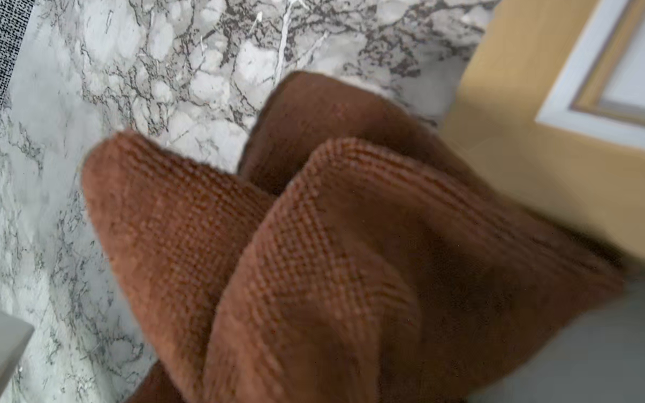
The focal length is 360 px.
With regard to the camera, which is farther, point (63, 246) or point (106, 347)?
point (63, 246)

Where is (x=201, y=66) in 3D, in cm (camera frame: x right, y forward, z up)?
(-6.1, 17.7, 6.2)

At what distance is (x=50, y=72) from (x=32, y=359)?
22.5cm

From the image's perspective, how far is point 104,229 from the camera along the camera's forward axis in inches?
2.46

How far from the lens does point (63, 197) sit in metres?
0.24

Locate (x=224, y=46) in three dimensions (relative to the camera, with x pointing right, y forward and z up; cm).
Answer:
(-4.7, 17.0, 6.8)

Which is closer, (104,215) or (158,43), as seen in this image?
(104,215)

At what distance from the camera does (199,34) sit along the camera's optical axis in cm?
18.2

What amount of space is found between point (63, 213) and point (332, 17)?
227 millimetres

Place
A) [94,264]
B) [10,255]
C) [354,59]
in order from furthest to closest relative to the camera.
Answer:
[10,255] → [94,264] → [354,59]

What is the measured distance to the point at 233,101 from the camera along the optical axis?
6.30 inches

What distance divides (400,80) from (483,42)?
3.3 cm

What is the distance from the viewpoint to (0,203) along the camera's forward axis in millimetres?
321

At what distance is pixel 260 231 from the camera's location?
0.06 meters

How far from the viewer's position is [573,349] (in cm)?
8.7

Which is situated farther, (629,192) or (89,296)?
(89,296)

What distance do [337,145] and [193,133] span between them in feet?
0.41

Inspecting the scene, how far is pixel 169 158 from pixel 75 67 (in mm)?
273

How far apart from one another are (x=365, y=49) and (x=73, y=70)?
257 mm

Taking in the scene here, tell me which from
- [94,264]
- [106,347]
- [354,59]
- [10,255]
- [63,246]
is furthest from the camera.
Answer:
[10,255]

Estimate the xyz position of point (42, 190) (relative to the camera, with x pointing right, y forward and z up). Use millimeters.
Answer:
(-231, 265, 9)

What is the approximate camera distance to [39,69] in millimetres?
310

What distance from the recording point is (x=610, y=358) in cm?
8.4
